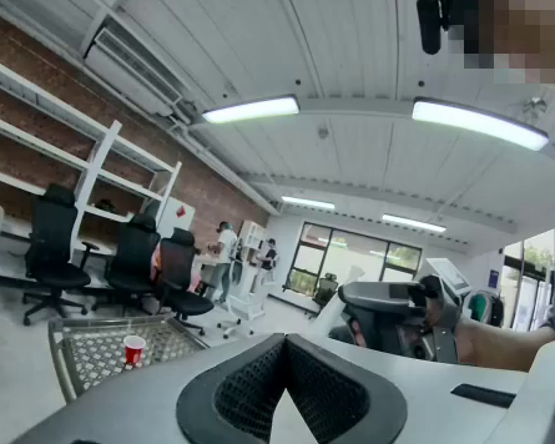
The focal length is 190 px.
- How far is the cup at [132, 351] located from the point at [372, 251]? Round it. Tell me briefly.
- 18 feet
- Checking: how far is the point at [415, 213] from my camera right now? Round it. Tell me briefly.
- Around 12 feet.
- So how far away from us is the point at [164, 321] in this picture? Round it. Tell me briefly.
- Maybe 3 feet.
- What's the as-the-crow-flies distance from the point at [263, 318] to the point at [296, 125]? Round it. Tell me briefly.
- Approximately 11 feet.
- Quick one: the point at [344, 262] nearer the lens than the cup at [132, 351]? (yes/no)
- no
